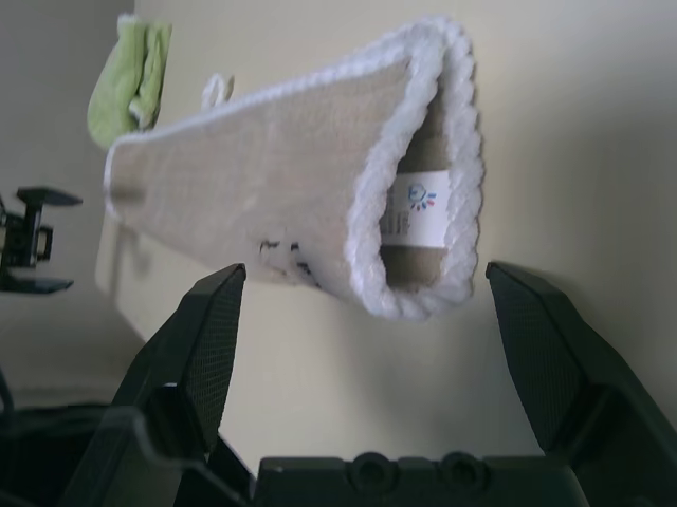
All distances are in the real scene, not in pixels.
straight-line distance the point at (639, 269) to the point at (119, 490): 11.9 centimetres
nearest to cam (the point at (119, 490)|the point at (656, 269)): the point at (119, 490)
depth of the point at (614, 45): 10.7 centimetres
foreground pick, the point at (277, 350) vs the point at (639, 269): the point at (639, 269)
